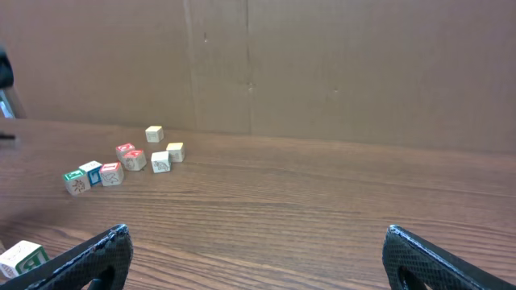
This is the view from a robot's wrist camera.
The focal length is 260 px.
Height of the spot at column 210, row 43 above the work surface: 8.5 inches
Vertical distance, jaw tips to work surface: 7.3 inches
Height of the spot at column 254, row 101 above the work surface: 3.4 inches
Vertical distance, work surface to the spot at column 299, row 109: 2.8 inches
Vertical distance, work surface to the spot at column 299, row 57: 7.3 inches
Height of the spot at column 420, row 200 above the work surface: 0.0 inches
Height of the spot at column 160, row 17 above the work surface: 10.7 inches
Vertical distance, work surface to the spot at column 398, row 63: 7.0 inches
